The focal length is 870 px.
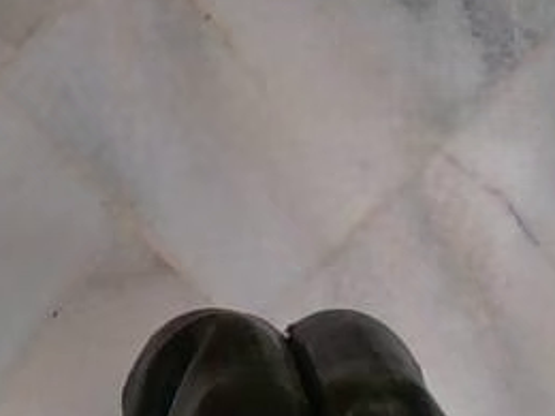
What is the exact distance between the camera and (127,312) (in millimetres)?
624

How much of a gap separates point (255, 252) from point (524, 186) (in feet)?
0.69

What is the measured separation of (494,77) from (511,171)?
0.236 feet

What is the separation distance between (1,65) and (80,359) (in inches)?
8.80

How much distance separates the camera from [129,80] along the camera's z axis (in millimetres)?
647

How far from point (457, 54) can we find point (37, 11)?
31.4cm

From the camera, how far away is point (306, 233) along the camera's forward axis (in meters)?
0.64

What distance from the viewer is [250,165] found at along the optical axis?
2.116 feet

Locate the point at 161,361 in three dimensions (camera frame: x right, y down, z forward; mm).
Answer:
(-14, 18, 99)

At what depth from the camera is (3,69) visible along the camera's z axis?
2.106ft

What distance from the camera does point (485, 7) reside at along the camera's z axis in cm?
67.1

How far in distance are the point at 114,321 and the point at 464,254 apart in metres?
0.26

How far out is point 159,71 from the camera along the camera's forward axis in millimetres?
649

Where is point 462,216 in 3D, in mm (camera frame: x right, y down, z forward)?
(136, 6, 651)

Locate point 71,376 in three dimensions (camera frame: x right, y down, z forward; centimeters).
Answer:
(-15.1, 12.1, 61.6)

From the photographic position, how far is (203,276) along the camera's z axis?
2.072 feet

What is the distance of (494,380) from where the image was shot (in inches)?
25.21
